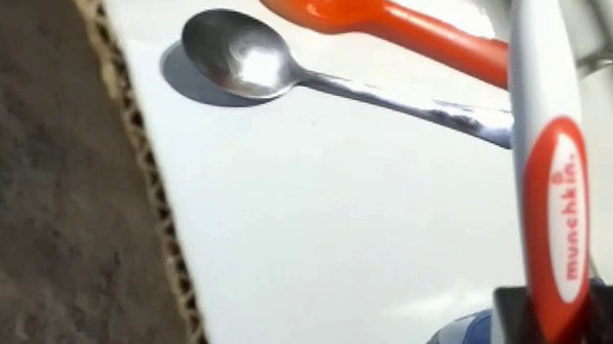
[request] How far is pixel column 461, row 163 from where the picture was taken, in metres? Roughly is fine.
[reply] I'd estimate 0.40 metres.
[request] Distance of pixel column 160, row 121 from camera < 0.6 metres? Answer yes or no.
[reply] yes
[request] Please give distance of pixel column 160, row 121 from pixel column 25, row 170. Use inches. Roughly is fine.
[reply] Somewhere around 5 inches.
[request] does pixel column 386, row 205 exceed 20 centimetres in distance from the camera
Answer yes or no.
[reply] yes
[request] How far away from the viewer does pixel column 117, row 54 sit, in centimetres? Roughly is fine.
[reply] Depth: 12 centimetres.
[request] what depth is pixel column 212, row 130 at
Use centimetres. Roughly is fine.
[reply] Maybe 38 centimetres.
